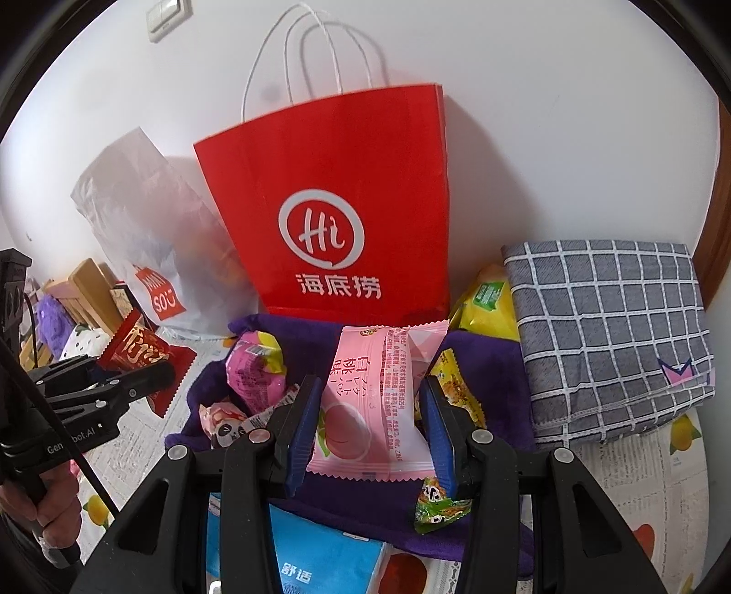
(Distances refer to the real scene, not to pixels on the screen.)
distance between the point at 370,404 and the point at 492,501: 5.7 centimetres
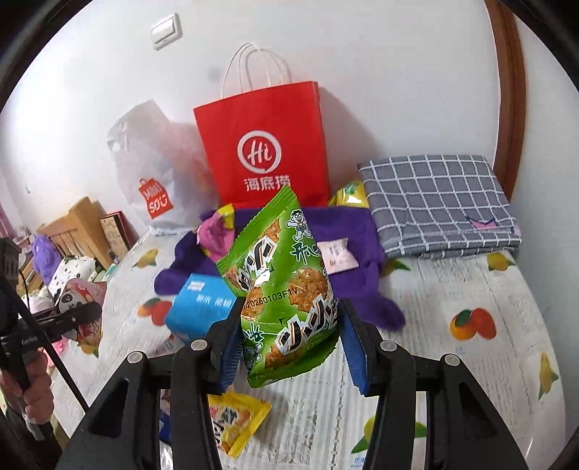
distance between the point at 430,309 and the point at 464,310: 5.5 centimetres
